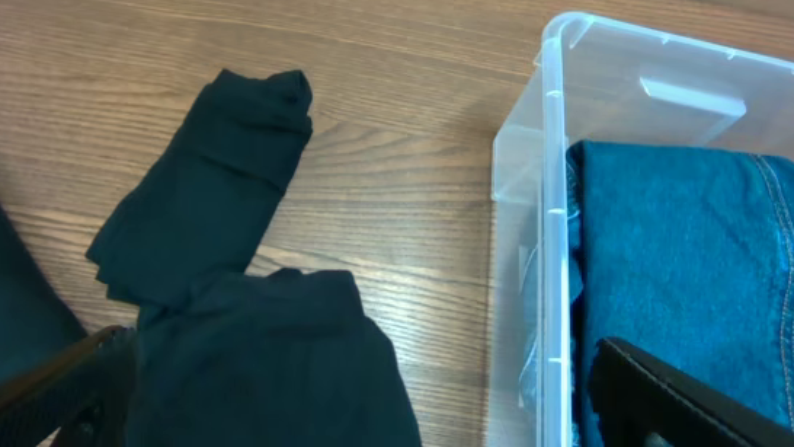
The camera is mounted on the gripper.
Should a person facing the camera turn right to look at the blue garment at <698, 249>? No.
If the blue garment at <698, 249> were pushed a little toward the right edge of the frame, would it get farther from the centre? Yes.
